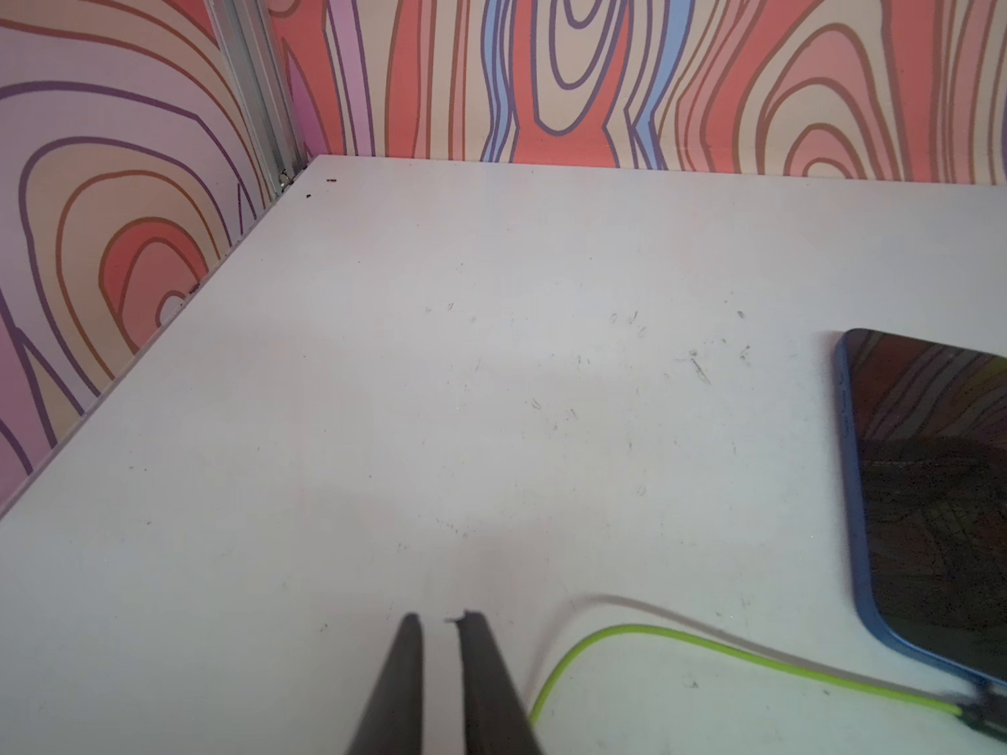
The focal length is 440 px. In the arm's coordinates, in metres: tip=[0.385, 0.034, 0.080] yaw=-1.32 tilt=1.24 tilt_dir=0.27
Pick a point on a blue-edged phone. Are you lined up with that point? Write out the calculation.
Blue-edged phone: pixel (965, 495)
Spot straight below the gripper: (448, 711)
Error right in the image ≈ 0.200 m
Error up in the image ≈ 0.061 m
Image right, in the arm's axes = (cos(yaw), sin(yaw)) = (cos(-1.32), sin(-1.32)) = (0.248, -0.969)
Image up, in the arm's axes = (-sin(yaw), cos(yaw)) = (0.969, 0.248)
Move = error right × image right + error up × image up = 0.200 × (0.248, -0.969) + 0.061 × (0.969, 0.248) = (0.109, -0.179) m
New position = tip + move = (0.385, 0.034) + (0.109, -0.179) = (0.494, -0.145) m
Distance to move = √(0.109² + (-0.179)²) = 0.210 m
Lined up (within 0.02 m)? 0.210 ≥ 0.02, so no
